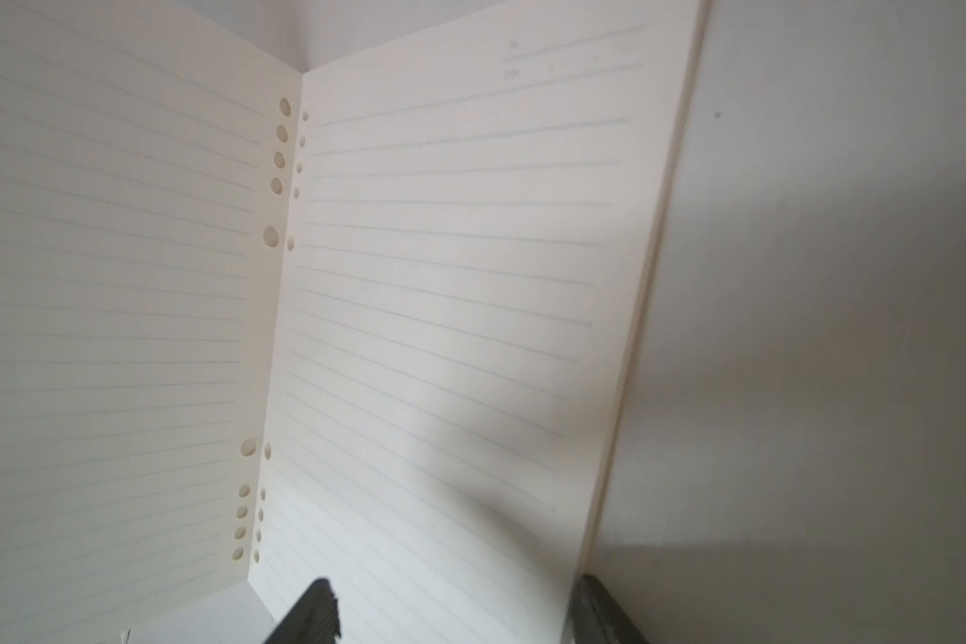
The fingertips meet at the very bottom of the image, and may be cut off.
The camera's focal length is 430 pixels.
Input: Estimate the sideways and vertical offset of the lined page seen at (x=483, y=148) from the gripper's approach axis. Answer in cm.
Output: 1.0 cm right, then 8.5 cm up
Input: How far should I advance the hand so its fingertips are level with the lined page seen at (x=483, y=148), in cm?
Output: 5.8 cm
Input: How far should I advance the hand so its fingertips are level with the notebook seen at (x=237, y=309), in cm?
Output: 9.4 cm
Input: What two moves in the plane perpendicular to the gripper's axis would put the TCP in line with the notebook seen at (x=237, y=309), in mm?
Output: 80 mm left, then 32 mm up
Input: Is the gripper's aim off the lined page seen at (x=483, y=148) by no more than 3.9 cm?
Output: no
